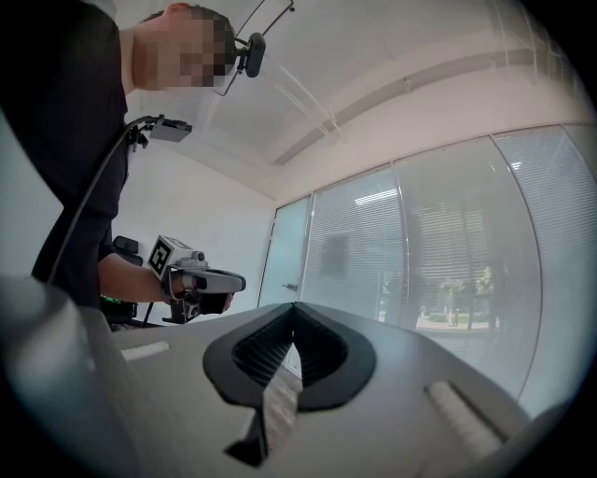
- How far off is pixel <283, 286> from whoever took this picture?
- From the viewpoint of this photo, pixel <283, 286> is 169.8 centimeters away.
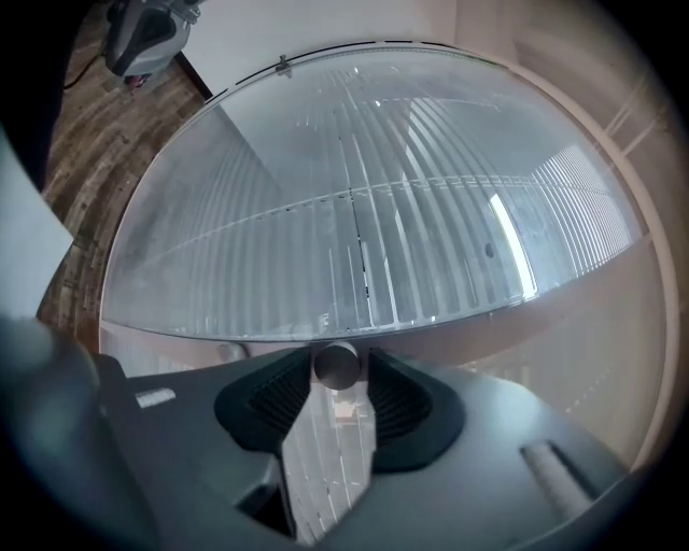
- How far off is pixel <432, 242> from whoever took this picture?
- From the viewpoint of this photo, pixel <432, 242> is 13.4 centimeters away.
